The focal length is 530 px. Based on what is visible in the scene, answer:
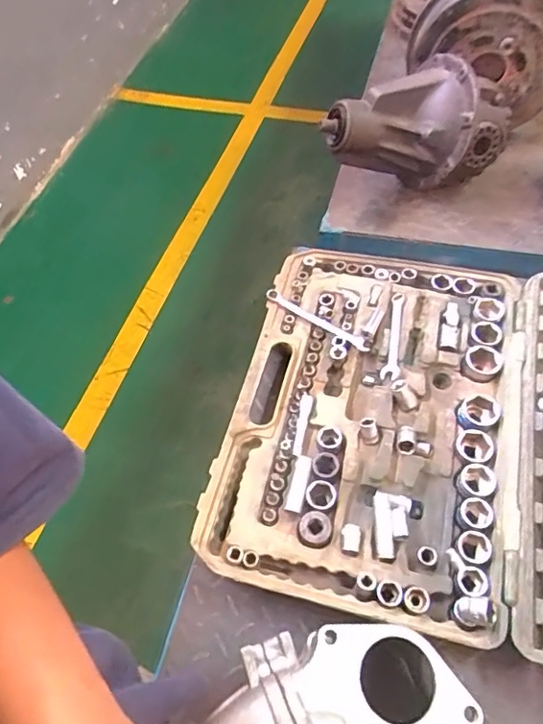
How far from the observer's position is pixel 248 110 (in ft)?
6.97

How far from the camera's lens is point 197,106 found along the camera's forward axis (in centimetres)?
217.9

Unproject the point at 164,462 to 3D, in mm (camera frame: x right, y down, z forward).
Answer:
(-287, 269, 1427)

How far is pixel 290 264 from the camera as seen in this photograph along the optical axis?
0.78 m

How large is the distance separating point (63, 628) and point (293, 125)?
2.15m

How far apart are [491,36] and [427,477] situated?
2.308 feet

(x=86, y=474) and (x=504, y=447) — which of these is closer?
(x=504, y=447)

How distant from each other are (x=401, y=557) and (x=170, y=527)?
2.826 ft

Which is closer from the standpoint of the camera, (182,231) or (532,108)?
(532,108)

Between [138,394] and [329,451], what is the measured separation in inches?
44.99

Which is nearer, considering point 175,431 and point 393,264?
point 393,264

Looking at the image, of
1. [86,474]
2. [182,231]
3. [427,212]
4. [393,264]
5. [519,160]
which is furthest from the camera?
[182,231]

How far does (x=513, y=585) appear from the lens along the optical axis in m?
0.53

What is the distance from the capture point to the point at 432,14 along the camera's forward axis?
842mm

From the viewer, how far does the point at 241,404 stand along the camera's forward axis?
25.29 inches

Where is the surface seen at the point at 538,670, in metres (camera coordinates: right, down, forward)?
(0.262, 0.303, 0.522)

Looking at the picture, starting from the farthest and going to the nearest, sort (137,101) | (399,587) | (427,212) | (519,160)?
(137,101) → (519,160) → (427,212) → (399,587)

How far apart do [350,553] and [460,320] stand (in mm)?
340

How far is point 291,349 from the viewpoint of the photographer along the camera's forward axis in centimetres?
70.2

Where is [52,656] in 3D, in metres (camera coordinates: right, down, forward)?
(-0.103, 0.138, 0.249)

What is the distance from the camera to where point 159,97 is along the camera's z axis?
2.22 m

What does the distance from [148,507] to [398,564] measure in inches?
36.49

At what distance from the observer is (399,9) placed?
1.33m
